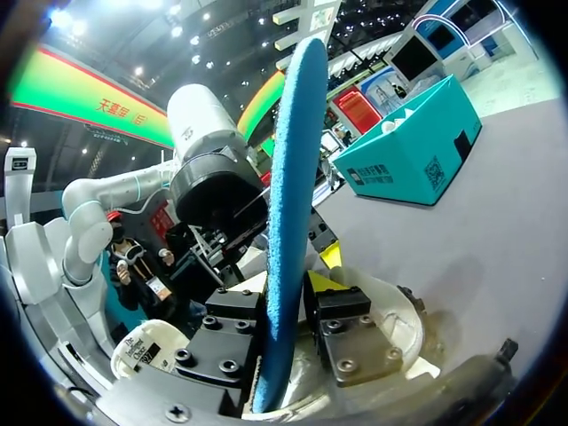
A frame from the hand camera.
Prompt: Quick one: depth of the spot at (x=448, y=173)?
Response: 23.6cm.

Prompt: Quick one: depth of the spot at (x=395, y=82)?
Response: 522.6cm.

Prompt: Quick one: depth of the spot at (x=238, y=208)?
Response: 17.9cm.

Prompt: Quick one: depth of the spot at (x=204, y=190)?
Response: 13.7cm.

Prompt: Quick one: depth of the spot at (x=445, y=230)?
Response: 18.5cm.

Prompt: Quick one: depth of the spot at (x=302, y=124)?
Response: 6.7cm.

